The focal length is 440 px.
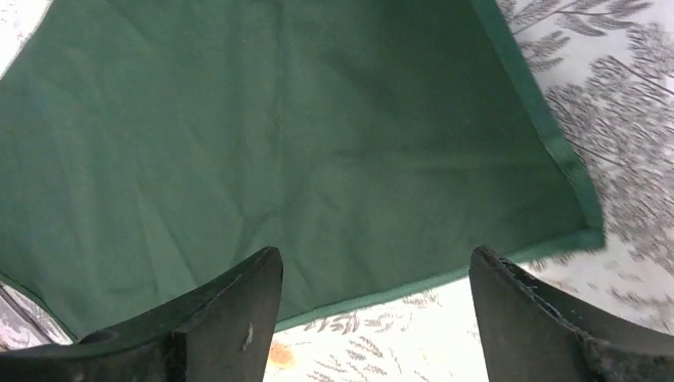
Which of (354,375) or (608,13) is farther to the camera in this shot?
(354,375)

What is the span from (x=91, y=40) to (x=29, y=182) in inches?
6.25

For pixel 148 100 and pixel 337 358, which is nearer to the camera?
pixel 148 100

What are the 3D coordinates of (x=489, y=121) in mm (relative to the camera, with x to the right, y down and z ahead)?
(65, -29, 183)

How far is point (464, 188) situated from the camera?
0.201 metres

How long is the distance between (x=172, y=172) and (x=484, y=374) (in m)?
0.224

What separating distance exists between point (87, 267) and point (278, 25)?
287 millimetres

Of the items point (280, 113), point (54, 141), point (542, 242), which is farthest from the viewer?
point (54, 141)

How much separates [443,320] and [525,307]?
0.534 feet

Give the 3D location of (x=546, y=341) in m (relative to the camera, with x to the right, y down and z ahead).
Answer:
(0.039, 0.028, 0.078)

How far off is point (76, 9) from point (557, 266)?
287mm

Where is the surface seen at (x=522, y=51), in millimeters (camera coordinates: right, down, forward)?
(72, -54, 166)

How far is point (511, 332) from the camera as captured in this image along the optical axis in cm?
9.8

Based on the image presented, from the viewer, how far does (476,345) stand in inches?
9.50

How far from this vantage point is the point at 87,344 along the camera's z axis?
74 mm

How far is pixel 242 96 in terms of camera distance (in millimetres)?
234

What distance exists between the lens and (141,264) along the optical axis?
0.346 meters

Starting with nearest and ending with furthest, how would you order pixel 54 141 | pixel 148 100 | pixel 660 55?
1. pixel 660 55
2. pixel 148 100
3. pixel 54 141

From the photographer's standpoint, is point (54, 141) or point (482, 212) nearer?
point (482, 212)

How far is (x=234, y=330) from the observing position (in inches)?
4.05

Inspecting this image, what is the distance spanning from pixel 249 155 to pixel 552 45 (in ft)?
0.529

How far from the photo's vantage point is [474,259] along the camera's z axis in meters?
0.138

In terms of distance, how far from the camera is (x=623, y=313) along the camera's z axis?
7.64 inches
